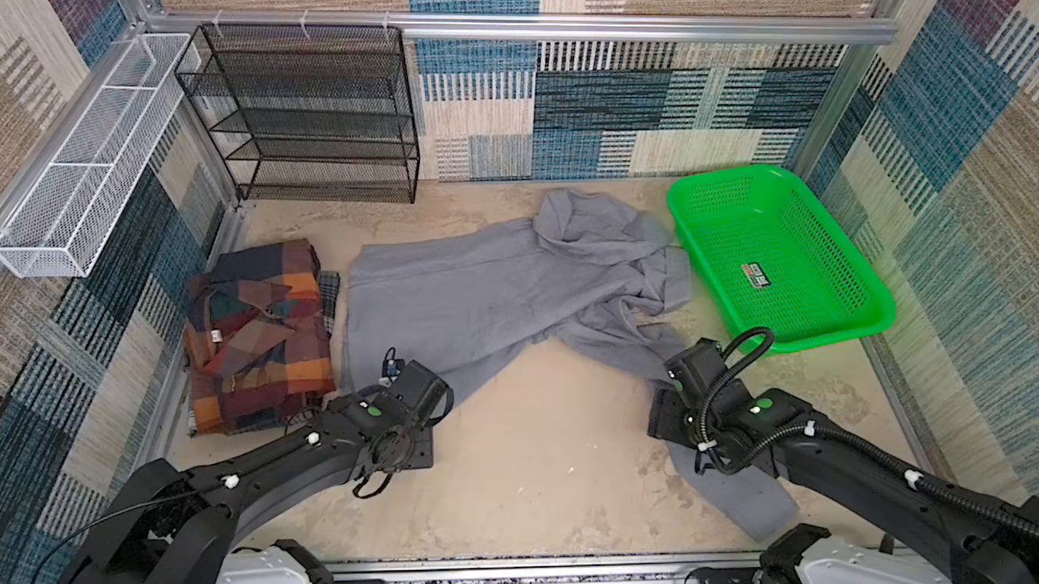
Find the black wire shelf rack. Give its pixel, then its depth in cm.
(291, 114), 113.2 cm
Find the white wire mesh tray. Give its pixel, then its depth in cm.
(67, 220), 72.0 cm
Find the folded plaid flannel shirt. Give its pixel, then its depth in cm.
(259, 319), 91.7 cm
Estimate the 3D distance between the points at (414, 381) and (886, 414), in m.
0.752
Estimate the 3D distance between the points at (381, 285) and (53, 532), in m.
0.564
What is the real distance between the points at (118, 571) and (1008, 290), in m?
1.015
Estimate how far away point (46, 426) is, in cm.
74.9
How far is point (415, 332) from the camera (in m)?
1.014
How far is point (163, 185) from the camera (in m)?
1.023
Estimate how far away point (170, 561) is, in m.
0.420
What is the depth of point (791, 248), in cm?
110.9
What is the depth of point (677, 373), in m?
0.705
